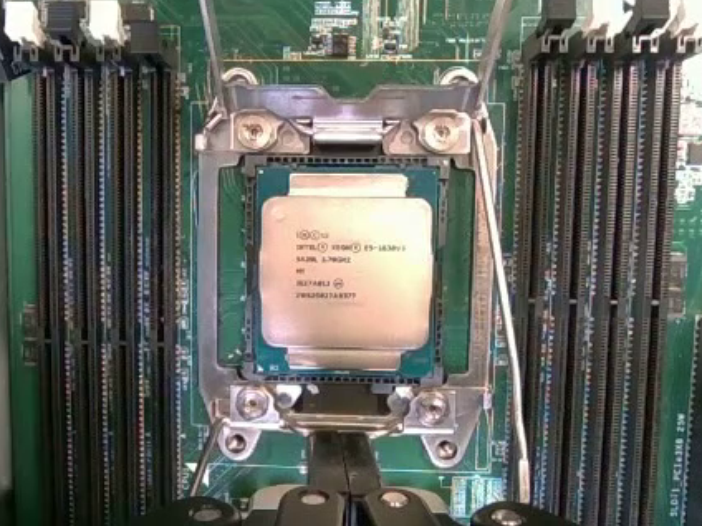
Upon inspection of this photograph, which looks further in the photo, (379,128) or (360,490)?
(379,128)

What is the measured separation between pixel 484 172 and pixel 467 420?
0.210 ft

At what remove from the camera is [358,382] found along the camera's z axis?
0.550 ft

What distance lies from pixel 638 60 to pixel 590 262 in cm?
5.0

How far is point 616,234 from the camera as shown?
17.0 cm

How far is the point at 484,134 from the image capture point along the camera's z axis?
16.9 cm

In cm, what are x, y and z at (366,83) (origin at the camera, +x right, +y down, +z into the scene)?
(0.4, -4.6, 16.8)

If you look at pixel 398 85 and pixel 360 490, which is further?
pixel 398 85

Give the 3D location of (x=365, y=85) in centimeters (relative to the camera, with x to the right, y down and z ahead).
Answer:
(0.3, -4.5, 16.8)

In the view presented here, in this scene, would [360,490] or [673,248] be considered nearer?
[360,490]

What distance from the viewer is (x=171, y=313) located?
16.9 cm

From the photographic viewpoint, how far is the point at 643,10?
5.94 inches

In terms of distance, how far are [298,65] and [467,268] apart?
0.222 feet

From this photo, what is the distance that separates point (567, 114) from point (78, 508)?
0.17 metres

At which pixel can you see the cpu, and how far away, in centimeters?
(346, 273), 16.4 centimeters

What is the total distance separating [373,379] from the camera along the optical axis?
6.60 inches

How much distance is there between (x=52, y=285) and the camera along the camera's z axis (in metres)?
0.17

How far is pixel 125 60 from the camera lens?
0.16 metres
